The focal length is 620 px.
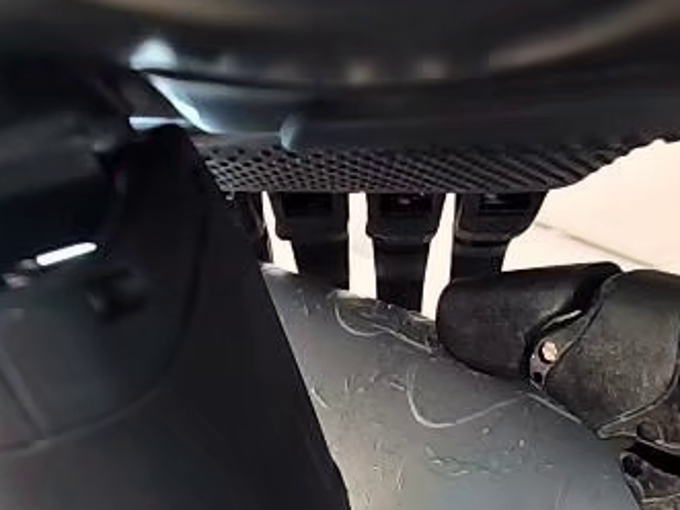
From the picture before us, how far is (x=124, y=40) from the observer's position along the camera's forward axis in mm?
51

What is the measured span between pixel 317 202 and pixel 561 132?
67mm

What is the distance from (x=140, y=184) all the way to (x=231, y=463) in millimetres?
28

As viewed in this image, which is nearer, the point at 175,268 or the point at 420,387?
the point at 175,268

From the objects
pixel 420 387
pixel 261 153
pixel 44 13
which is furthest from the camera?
pixel 420 387

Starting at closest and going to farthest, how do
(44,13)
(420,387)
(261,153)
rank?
(44,13)
(261,153)
(420,387)

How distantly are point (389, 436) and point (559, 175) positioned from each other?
5.2 centimetres

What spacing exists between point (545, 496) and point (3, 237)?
8.3 cm

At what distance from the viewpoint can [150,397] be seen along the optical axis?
0.179 ft

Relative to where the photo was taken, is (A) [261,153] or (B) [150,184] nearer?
(B) [150,184]

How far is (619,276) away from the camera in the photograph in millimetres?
95

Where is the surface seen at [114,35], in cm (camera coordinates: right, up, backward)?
(-1.7, 1.6, -5.0)

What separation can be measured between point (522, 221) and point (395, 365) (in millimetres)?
34

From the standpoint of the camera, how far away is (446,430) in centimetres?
10.2

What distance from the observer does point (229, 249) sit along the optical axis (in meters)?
0.063

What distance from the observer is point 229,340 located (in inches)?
2.39

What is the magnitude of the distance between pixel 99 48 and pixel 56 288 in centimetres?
1.9

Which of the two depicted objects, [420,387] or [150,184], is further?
[420,387]

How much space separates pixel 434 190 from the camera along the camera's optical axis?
0.313 feet

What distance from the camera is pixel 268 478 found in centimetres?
6.4

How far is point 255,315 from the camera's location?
2.54 inches

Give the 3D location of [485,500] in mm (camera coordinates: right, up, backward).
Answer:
(24, -40, -97)

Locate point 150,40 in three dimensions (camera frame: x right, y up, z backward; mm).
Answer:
(-15, 16, -51)
